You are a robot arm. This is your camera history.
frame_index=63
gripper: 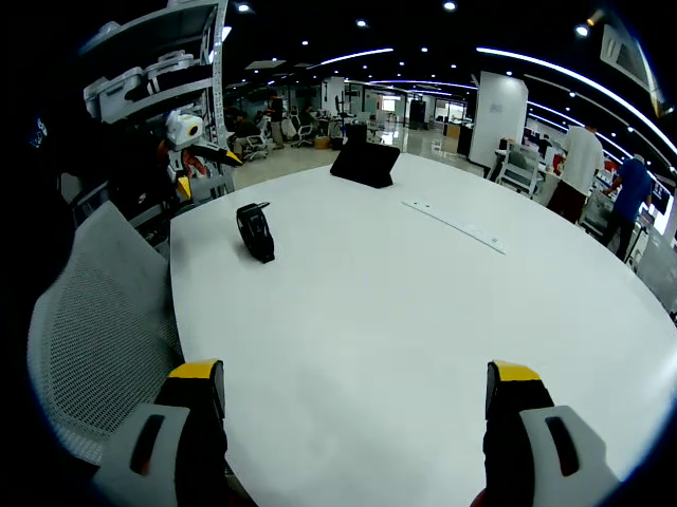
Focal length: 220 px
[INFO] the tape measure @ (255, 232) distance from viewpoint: 35.9 centimeters.
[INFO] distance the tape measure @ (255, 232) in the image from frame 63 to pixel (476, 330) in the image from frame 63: 38.2 centimeters.
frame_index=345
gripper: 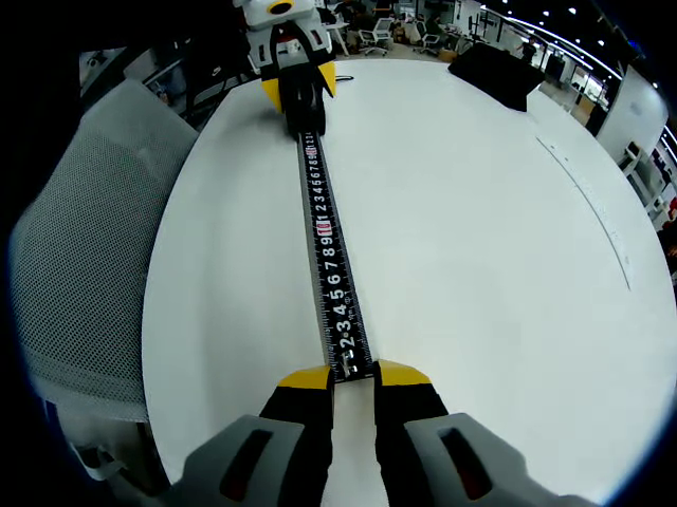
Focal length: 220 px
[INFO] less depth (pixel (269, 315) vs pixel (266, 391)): Pixel (266, 391).
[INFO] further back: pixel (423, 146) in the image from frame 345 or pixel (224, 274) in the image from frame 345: Pixel (423, 146) in the image from frame 345.
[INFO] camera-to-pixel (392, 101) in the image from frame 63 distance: 517.9 centimeters.
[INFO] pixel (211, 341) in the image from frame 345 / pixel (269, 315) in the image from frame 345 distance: 5.3 centimeters.
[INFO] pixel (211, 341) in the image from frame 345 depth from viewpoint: 13.6 centimeters.
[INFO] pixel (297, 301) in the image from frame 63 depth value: 31.6 centimeters.
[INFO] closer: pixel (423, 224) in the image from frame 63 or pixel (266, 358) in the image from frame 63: Pixel (266, 358) in the image from frame 63.
